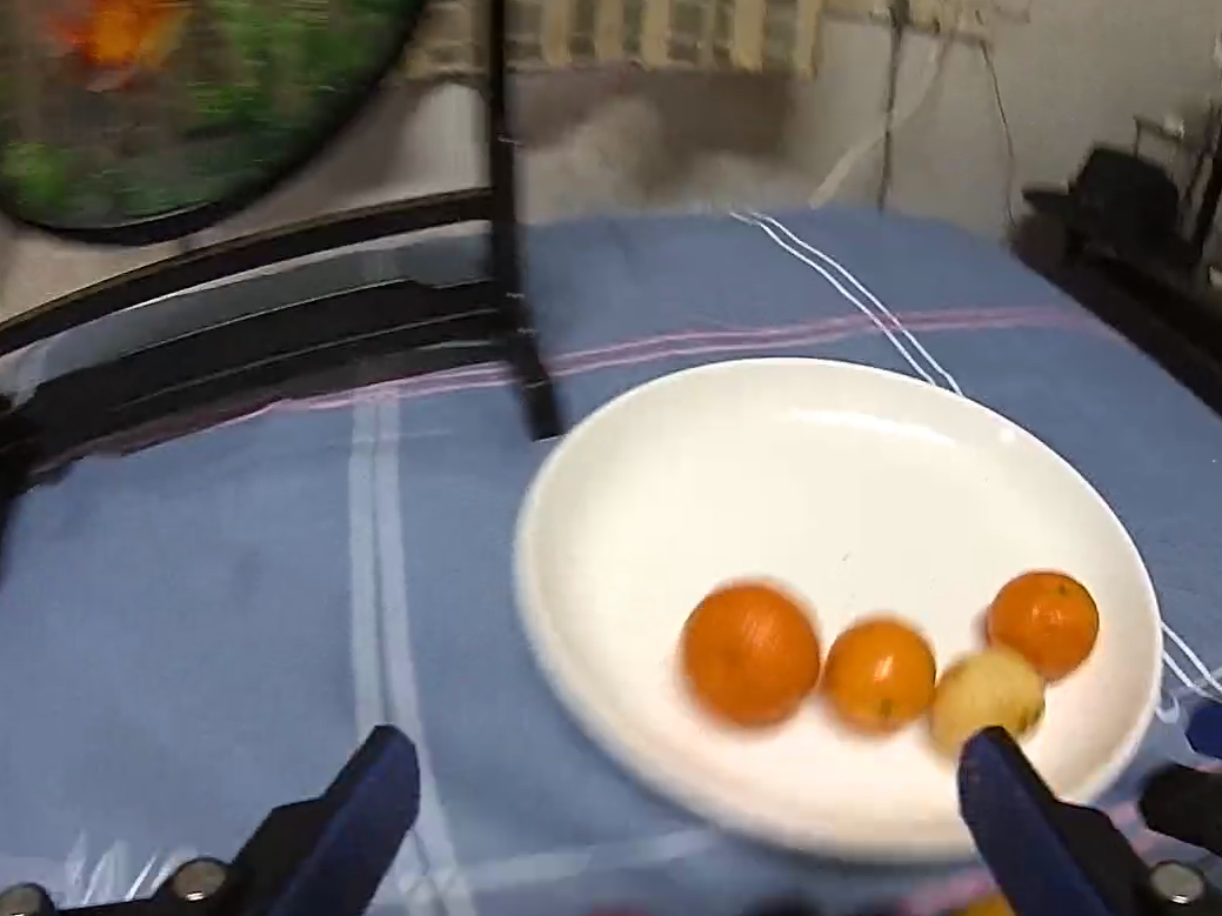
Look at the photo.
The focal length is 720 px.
**Hey, how wide's the orange at (747, 647)?**
Roughly 4.3cm.

**What's the distance from my viewpoint to the orange at (747, 647)?**
Roughly 20.8cm.

**How far into the scene is the white plate at (859, 488), counting from the camera?**
Roughly 32.2cm.

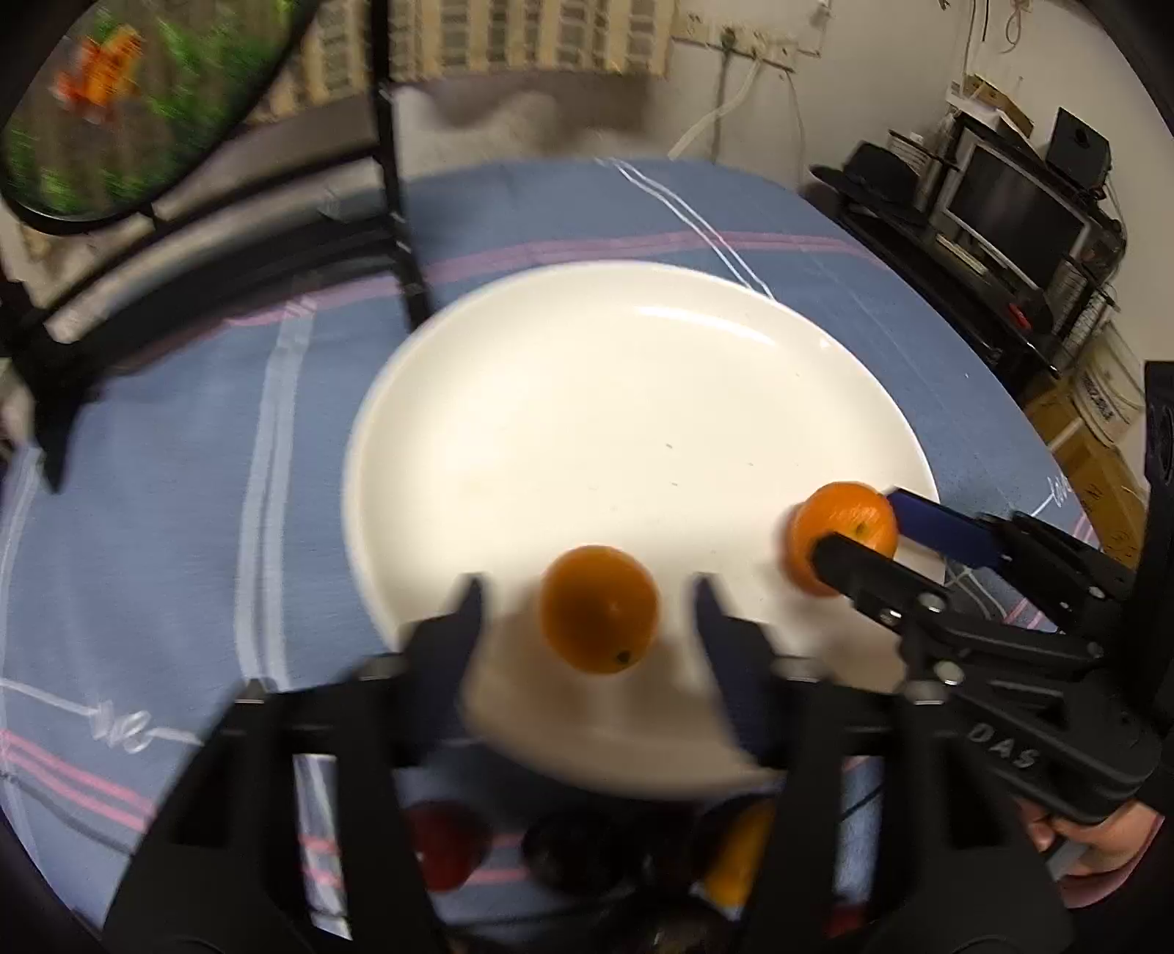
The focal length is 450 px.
**What's the distance from my viewpoint to the white plate at (654, 412)?**
Roughly 20.8cm.

**How far into the scene is the orange at (596, 597), counting from the camera?**
Roughly 12.5cm.

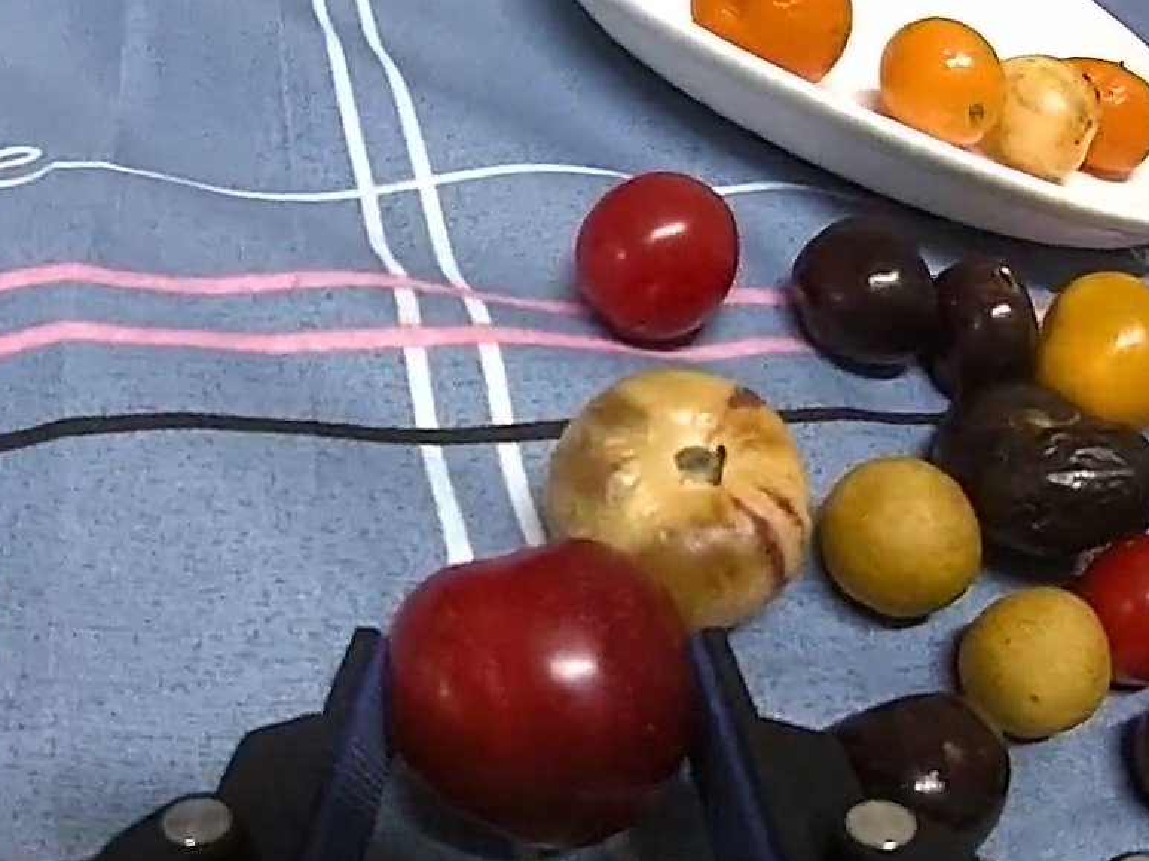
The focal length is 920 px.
**What's the distance from my viewpoint to the tomato at (654, 241)?**
Roughly 16.4cm.

